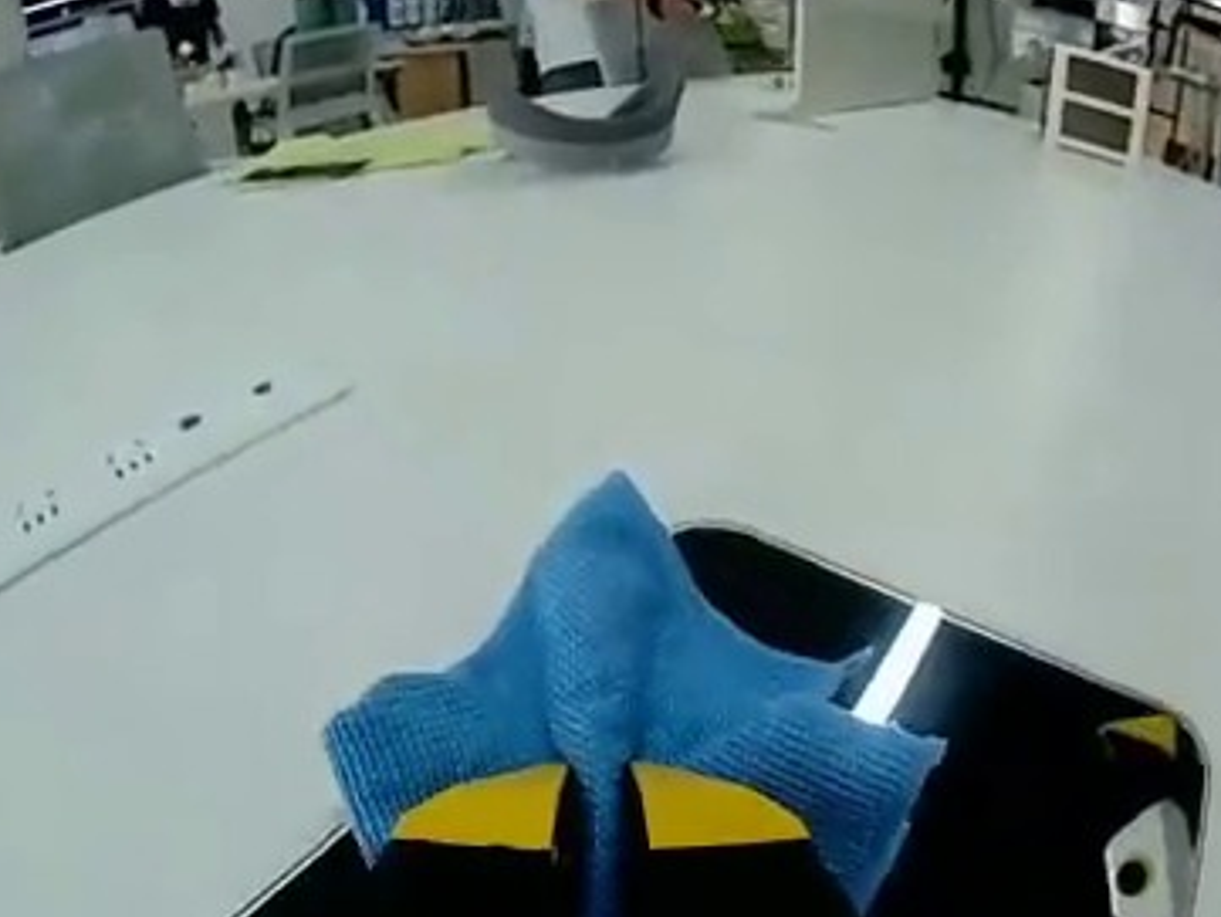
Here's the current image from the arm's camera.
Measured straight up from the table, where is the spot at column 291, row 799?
0.0 cm
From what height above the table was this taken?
13.2 cm
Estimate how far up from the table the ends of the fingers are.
1.9 cm
